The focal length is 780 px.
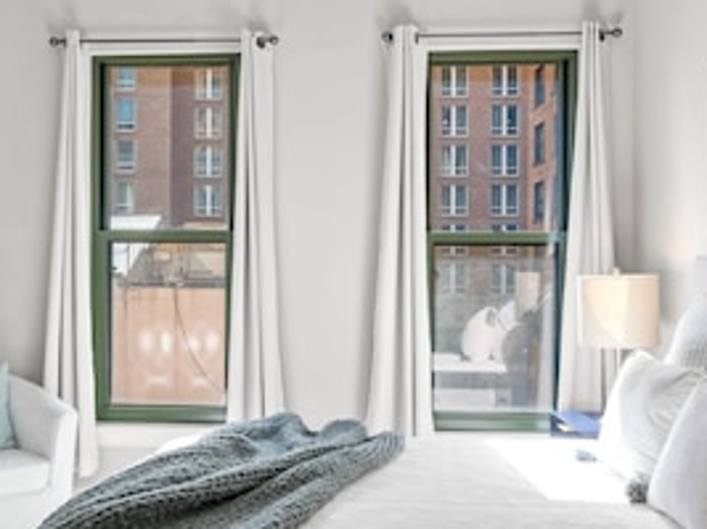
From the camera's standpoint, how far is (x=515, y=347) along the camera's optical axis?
157 inches

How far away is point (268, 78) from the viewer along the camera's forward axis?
378 centimetres

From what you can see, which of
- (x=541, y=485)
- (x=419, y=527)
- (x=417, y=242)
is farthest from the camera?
(x=417, y=242)

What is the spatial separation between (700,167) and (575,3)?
3.77 feet

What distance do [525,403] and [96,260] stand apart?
2.29m

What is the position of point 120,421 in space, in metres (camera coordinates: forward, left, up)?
(3.90, 1.19, -0.80)

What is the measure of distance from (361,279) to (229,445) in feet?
5.59

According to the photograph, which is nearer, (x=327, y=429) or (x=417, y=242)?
(x=327, y=429)

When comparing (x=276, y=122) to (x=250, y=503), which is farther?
(x=276, y=122)

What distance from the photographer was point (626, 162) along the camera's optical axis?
3.89 metres

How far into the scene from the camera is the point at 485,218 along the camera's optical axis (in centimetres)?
398

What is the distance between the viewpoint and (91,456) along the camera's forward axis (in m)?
3.78

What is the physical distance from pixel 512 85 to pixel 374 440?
7.15 ft

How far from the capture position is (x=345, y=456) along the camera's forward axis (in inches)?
91.7

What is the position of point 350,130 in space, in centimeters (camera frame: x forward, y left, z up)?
(385, 2, 66)

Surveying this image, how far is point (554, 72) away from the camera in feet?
13.1

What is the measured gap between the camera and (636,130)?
3.85 meters

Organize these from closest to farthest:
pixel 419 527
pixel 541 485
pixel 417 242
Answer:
pixel 419 527, pixel 541 485, pixel 417 242

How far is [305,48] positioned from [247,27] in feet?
1.00

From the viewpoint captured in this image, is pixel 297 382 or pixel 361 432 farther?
pixel 297 382

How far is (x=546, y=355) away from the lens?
13.0 ft

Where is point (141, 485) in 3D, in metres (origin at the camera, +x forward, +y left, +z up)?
(1.94, 0.54, -0.56)

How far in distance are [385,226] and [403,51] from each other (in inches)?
33.1
